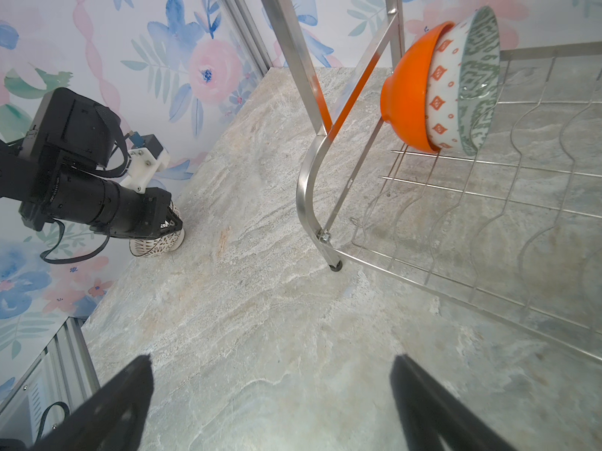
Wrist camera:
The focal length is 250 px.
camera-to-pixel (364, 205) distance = 36.3 centimetres.
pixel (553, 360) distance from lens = 23.6 centimetres.
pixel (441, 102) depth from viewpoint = 23.5 centimetres.
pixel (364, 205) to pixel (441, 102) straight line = 15.2 centimetres.
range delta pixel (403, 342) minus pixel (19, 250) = -12.2 centimetres.
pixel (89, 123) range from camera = 25.0 centimetres.
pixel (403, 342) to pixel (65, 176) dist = 39.3 centimetres.
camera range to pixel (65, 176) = 24.2 centimetres.
